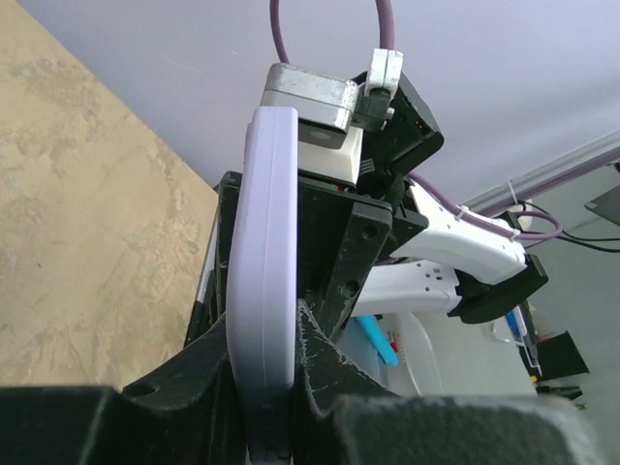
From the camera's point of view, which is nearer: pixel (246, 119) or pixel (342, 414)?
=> Pixel (342, 414), it seems.
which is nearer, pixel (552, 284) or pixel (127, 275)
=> Closer: pixel (127, 275)
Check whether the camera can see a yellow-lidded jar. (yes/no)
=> no
